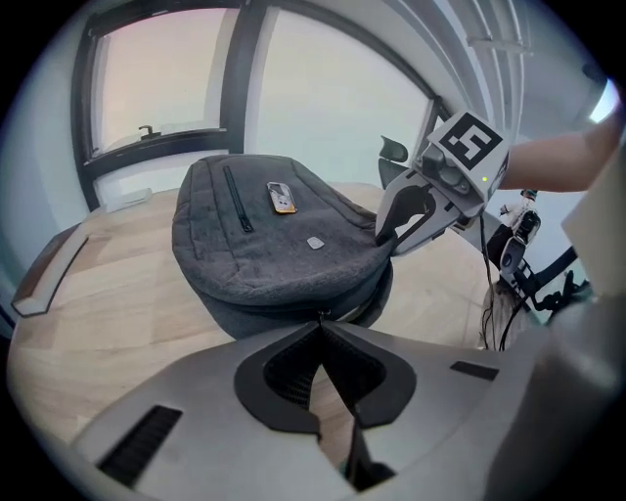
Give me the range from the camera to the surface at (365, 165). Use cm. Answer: 104.4 centimetres
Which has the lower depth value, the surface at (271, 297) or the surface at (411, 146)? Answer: the surface at (271, 297)
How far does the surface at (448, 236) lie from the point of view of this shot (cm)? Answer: 39.1 centimetres
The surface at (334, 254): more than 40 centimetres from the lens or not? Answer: no
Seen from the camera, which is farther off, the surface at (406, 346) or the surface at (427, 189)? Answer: the surface at (427, 189)
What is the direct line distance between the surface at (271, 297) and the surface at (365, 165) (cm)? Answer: 124.6 centimetres
